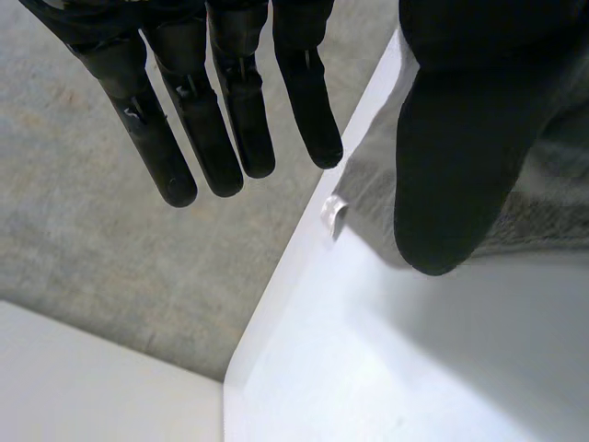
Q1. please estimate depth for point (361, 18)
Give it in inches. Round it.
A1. 25 in

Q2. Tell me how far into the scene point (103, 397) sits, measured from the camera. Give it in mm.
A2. 445 mm

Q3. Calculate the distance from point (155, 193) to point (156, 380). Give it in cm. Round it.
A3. 29 cm

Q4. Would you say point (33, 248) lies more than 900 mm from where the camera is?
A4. No

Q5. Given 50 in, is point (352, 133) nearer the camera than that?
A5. Yes

